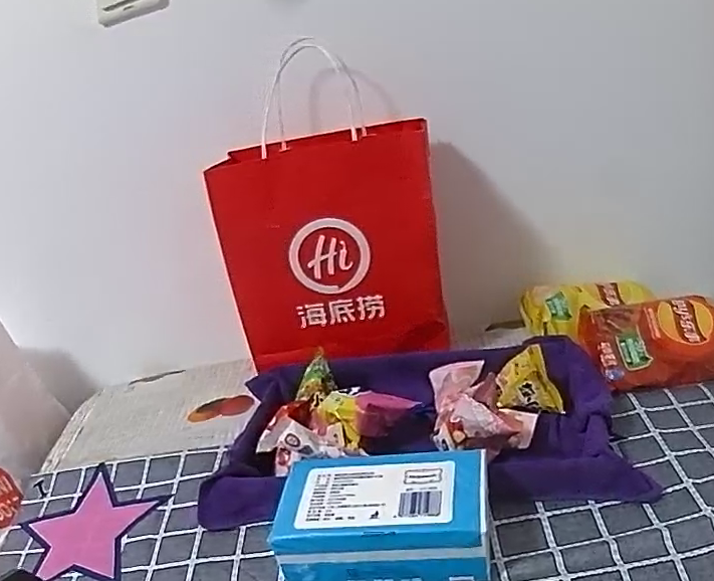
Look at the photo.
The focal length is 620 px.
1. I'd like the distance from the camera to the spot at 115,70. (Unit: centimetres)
From the viewpoint of this photo, the spot at 115,70 is 70.4 centimetres away.
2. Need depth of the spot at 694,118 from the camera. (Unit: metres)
The camera is separated from the spot at 694,118 by 0.698 metres.
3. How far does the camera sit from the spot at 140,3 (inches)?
From the lens, the spot at 140,3 is about 26.5 inches away.
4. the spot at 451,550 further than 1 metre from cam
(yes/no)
No
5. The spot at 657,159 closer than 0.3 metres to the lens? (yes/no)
No
